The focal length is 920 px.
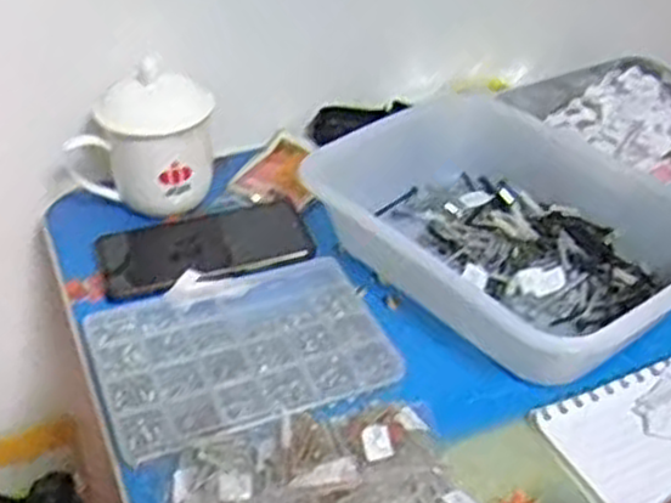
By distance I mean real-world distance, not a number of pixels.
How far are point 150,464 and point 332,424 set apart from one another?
11.5cm

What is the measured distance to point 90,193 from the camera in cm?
76.2

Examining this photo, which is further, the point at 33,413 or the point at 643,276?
the point at 33,413

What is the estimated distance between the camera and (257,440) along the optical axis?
0.567 meters

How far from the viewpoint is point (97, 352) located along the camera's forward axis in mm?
621

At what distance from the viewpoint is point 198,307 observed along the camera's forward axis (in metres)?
0.673

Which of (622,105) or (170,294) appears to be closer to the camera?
(170,294)

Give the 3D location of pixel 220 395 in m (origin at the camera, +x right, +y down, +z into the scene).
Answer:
(-0.075, 0.095, 0.603)

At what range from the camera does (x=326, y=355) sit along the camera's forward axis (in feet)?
2.067

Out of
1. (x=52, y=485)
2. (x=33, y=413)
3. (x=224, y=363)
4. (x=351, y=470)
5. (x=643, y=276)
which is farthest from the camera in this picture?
(x=33, y=413)

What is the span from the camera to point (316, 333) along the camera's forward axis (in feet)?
2.115

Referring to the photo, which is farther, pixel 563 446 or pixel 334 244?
pixel 334 244

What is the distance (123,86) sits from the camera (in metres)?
0.724

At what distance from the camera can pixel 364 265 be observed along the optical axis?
72.7 centimetres

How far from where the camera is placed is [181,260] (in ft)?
2.613

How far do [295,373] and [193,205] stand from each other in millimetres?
212

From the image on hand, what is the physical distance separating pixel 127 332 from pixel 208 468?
0.443ft

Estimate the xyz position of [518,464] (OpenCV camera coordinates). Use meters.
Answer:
(0.116, 0.136, 0.584)

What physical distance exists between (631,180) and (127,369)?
1.329 ft

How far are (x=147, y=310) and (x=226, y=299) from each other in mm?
58

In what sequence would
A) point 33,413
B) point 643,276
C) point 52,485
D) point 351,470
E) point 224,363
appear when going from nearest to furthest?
point 351,470, point 224,363, point 643,276, point 52,485, point 33,413

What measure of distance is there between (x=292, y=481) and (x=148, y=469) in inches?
3.60

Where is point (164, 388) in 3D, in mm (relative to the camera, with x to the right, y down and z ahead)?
(-112, 89, 601)
